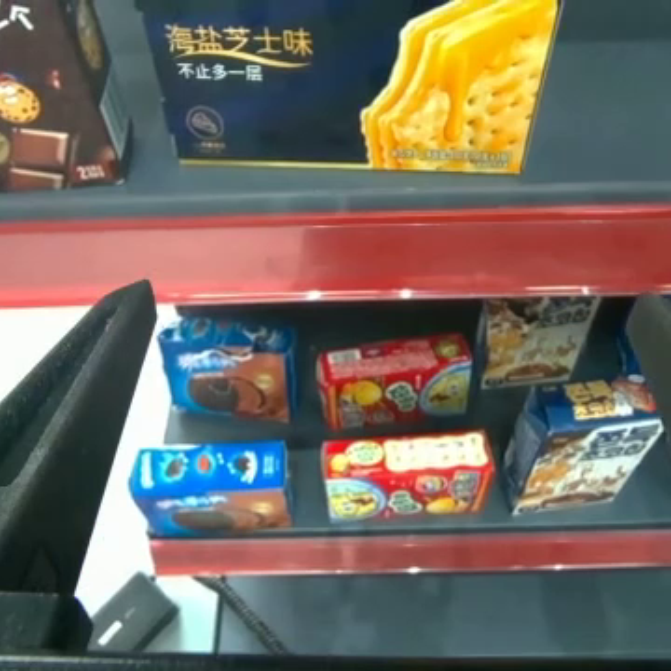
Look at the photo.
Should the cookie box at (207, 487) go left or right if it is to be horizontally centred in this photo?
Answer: right
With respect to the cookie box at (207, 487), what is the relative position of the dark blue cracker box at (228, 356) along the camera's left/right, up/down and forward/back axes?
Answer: 0.3 centimetres right / 10.7 centimetres up / 7.6 centimetres forward
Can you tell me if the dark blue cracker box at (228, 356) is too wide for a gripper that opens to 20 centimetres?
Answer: no
